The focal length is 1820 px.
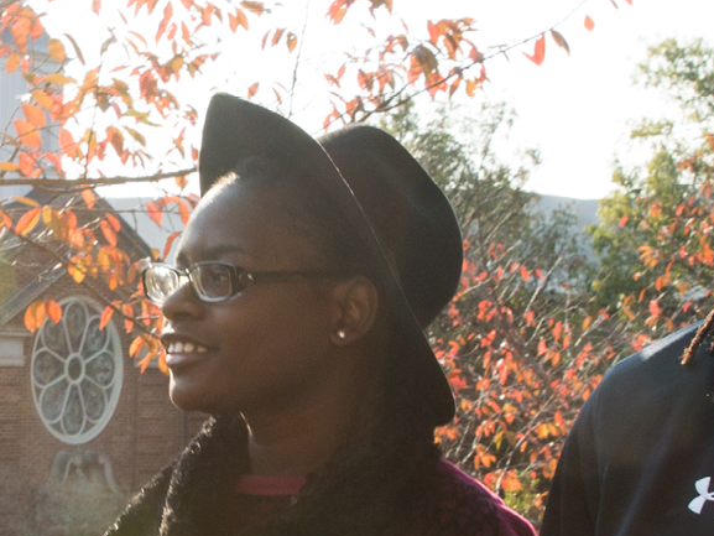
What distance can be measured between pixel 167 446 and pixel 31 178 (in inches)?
812

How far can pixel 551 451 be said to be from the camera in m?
12.7

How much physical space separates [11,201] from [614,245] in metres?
31.0

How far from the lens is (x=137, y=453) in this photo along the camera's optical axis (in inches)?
983

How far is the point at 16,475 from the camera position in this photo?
24261 millimetres

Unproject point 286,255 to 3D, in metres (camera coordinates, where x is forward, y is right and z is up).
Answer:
(2.25, -0.09, 0.02)

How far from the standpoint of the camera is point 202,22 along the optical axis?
542 cm

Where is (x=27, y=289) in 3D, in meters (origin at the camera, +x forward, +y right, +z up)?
(22.58, -4.02, -0.23)

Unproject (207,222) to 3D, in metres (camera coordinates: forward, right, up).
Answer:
(2.28, -0.18, 0.06)

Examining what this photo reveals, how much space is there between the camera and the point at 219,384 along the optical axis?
2212 millimetres

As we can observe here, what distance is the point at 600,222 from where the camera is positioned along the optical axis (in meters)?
41.1

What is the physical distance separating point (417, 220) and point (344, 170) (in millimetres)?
114

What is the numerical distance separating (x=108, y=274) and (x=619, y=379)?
4179 mm

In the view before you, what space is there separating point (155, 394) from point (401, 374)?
77.4 feet

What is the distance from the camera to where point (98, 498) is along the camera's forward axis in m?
24.1

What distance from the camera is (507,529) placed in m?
2.19

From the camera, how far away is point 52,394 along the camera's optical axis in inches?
972
